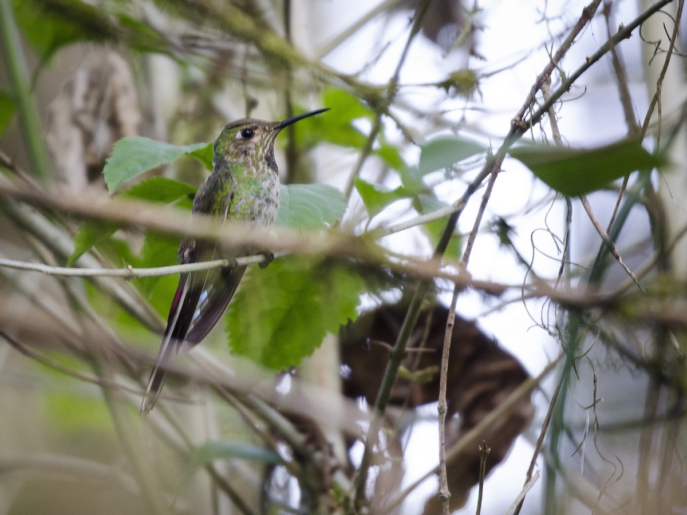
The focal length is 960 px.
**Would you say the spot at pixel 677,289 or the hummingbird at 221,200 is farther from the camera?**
The hummingbird at 221,200.

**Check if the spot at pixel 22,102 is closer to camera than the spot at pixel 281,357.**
Nope.

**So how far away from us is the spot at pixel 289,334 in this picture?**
0.317 meters.

